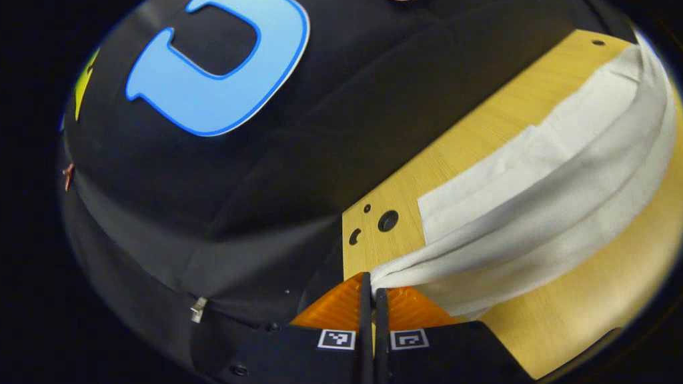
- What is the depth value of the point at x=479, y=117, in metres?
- Roughly 0.387 m
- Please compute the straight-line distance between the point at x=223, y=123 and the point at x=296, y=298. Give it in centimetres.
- Roughly 56.9 cm
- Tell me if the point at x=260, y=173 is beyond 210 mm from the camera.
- Yep
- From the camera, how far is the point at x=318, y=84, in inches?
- Roughly 11.9 in
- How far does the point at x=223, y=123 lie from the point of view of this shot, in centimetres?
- Roughly 31.8 cm
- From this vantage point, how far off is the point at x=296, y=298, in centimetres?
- Roughly 57.9 cm
